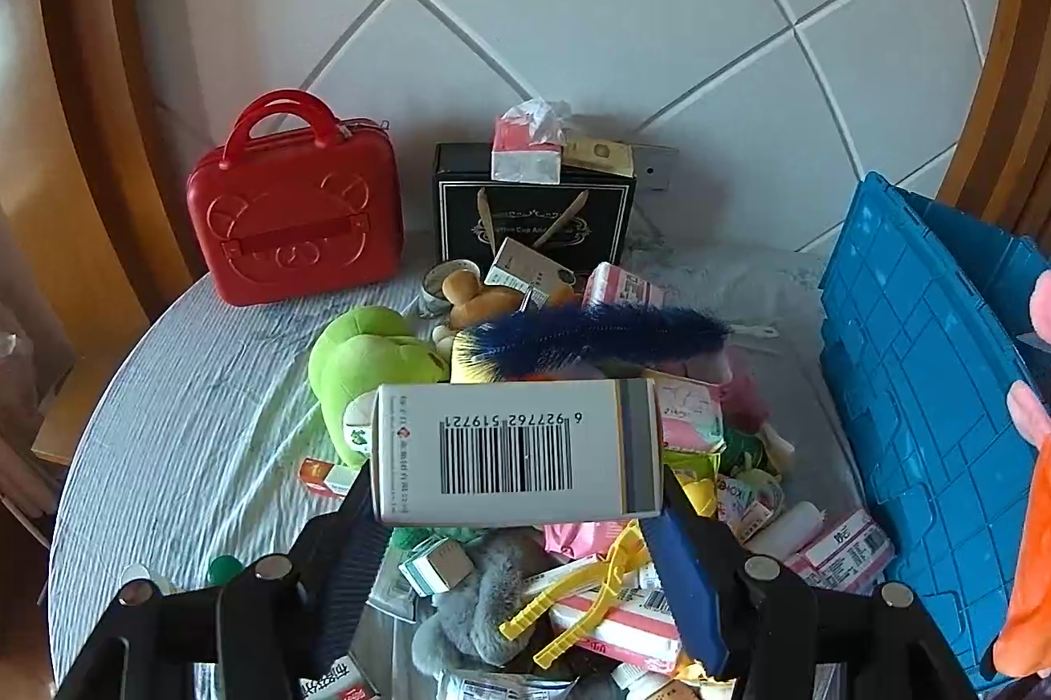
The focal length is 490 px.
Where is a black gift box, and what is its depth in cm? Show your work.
Location: (524, 209)
Edge pixels: (434, 196), (625, 234)
Span in the image = sqrt((625 - 434)^2 + (234 - 196)^2) = 195 px
True span ≈ 28.4 cm
Distance = focal length * true span / span in the image = 490 * 28.4 / 195 = 71.4 cm
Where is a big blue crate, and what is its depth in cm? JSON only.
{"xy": [926, 289], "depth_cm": 37.1}
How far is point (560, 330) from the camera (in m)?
0.415
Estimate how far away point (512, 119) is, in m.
0.623
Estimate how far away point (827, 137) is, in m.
0.708
